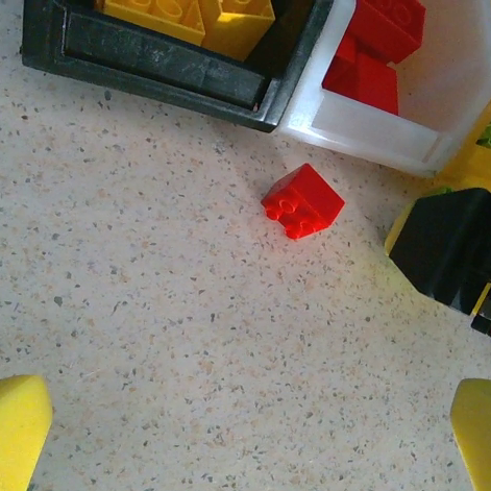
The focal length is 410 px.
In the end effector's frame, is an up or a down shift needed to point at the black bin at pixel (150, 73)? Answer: Move the gripper up.
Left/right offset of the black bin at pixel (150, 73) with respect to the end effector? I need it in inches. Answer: From here, 1.8 inches left.
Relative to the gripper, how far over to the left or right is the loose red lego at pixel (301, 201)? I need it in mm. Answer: Close to 26 millimeters right.
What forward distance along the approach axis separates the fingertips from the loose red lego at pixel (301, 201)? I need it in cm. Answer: 13.2 centimeters in the pointing direction.
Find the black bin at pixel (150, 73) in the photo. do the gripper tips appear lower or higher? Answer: In the photo, the gripper tips appear lower than the black bin at pixel (150, 73).
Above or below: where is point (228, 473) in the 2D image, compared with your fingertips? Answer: Point (228, 473) appears below the fingertips in the 2D image.
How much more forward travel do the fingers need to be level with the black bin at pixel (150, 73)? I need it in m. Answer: 0.128 meters from the fingertips.
